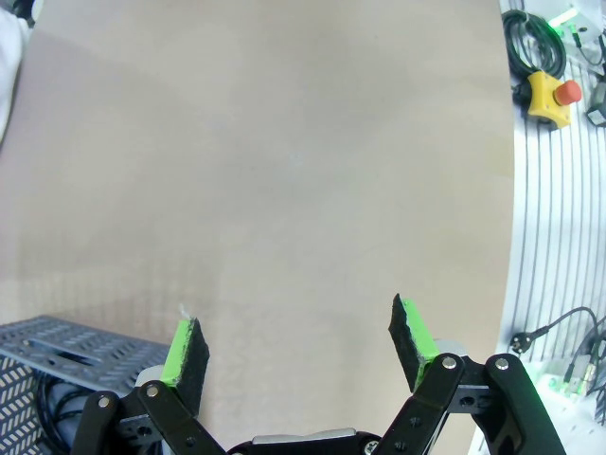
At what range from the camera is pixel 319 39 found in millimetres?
308

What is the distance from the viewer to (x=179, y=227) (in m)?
0.302

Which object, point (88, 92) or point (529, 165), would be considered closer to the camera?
point (88, 92)

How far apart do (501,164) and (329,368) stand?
0.904 ft

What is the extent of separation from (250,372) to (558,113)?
57.2 centimetres

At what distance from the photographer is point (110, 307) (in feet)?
0.976

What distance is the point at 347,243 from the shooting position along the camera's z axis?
31.1 cm

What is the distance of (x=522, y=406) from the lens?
69 mm

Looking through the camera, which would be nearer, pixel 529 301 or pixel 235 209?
pixel 235 209

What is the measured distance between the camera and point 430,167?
31.6 cm

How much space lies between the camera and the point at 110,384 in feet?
0.619

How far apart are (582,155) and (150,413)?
0.722m

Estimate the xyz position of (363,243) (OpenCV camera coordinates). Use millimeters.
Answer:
(54, 9, 312)

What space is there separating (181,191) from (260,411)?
226 mm

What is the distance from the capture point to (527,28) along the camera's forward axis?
17.81 inches

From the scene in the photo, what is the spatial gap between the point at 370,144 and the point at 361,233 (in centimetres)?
8.4

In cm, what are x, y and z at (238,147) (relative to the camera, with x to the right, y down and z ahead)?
(-6.1, -7.8, 30.4)

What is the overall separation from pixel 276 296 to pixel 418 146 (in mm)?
196

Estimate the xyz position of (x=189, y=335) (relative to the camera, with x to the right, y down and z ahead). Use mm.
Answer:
(-41, 36, 114)

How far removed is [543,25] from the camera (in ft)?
1.438
